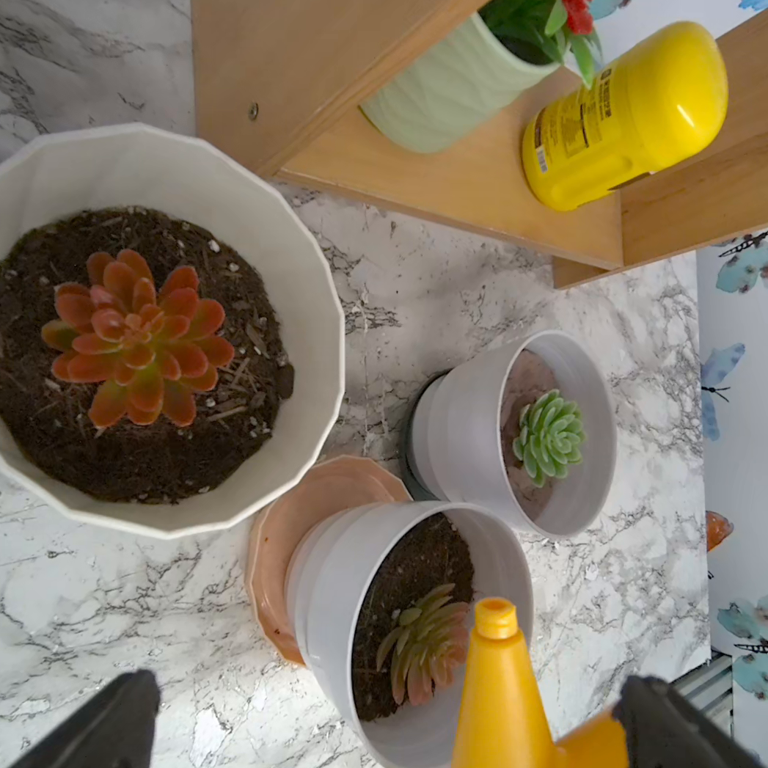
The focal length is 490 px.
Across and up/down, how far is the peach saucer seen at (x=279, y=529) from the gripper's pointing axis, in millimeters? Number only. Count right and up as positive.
-72, -121
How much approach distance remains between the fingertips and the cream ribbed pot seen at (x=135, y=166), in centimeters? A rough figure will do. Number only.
15
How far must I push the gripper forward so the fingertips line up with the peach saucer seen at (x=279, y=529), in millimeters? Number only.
200
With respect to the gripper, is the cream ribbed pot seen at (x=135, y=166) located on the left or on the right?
left
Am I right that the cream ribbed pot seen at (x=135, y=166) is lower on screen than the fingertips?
no
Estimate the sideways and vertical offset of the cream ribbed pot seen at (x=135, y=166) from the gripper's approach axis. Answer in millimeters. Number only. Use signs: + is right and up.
-98, 84
